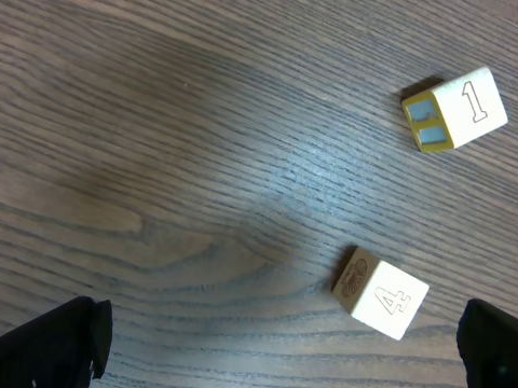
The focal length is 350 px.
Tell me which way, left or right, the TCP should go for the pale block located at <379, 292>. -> right
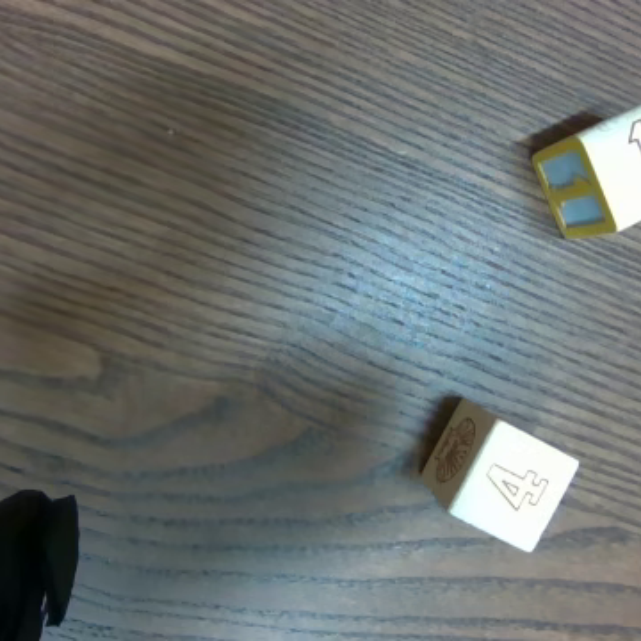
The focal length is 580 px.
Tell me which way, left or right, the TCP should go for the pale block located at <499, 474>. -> right
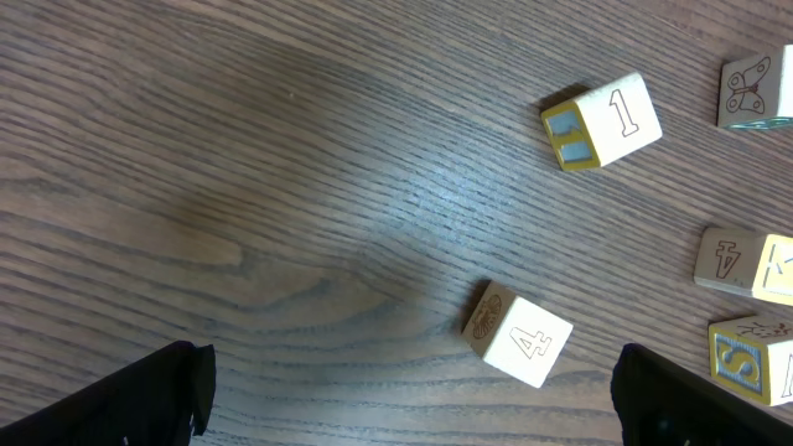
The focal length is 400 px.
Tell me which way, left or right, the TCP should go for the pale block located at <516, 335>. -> right
